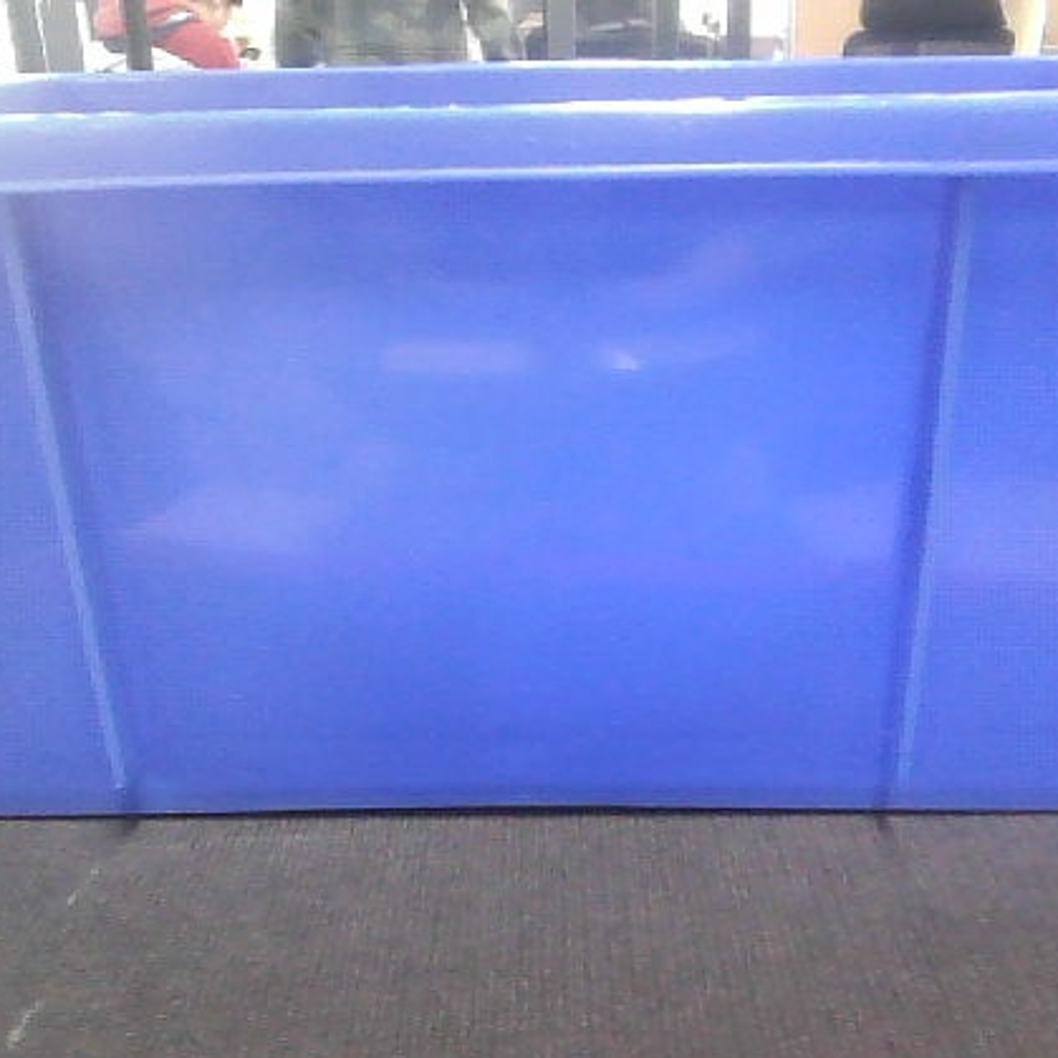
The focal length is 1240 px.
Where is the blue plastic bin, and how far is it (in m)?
(763, 435), 0.274 m
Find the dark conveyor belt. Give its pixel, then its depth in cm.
(172, 1006), 26.3 cm
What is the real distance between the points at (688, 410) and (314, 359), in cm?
8.2
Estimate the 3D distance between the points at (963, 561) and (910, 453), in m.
0.031
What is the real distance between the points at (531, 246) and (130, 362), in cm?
9.2
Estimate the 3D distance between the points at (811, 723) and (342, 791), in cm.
12.0
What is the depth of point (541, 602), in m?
0.292
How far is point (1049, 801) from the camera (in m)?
0.317
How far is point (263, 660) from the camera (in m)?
0.301
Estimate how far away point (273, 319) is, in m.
0.267
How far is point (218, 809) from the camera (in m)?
0.323
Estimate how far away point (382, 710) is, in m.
0.306
